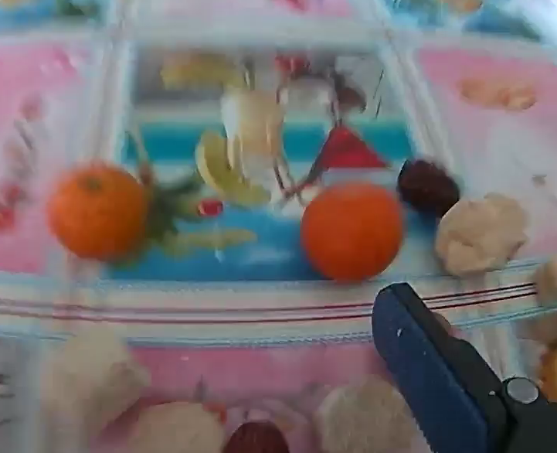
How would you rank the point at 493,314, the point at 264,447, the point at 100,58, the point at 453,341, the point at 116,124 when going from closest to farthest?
the point at 453,341
the point at 264,447
the point at 493,314
the point at 116,124
the point at 100,58

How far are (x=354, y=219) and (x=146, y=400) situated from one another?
8.1 centimetres

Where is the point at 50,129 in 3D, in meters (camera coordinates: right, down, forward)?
(-0.094, -0.039, 0.178)

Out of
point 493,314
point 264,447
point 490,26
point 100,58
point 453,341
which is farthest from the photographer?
point 490,26

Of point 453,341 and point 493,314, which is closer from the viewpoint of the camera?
point 453,341

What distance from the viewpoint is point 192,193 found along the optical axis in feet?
0.56

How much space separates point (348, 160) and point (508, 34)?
17.2cm

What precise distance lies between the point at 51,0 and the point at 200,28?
0.314 feet

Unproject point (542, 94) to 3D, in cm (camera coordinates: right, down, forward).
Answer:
(15.5, -6.6, 23.5)

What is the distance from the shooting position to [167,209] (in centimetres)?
16.6

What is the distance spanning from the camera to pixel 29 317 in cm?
13.6

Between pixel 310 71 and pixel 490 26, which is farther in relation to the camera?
pixel 490 26

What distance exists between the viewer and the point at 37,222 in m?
0.15

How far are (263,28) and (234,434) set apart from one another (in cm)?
19.3

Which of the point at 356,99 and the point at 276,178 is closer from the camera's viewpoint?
the point at 276,178

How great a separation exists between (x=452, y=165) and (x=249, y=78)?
9.9cm

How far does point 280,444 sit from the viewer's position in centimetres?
11.6

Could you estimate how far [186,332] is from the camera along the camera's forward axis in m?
0.14

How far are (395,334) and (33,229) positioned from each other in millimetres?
125

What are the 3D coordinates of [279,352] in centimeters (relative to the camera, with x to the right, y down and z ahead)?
(0.1, 3.9, 14.4)

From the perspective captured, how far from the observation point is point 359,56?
227 mm

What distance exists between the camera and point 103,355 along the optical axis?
0.12m

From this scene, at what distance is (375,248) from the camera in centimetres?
14.5
